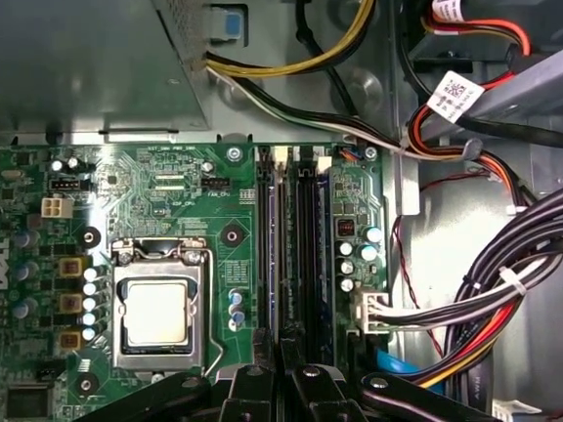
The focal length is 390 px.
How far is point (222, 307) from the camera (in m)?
0.201
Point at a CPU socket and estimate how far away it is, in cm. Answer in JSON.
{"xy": [158, 304], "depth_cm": 19.5}
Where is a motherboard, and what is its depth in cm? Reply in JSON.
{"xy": [107, 270], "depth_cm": 20.0}
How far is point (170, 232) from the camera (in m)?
0.204
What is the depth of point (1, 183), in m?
0.206
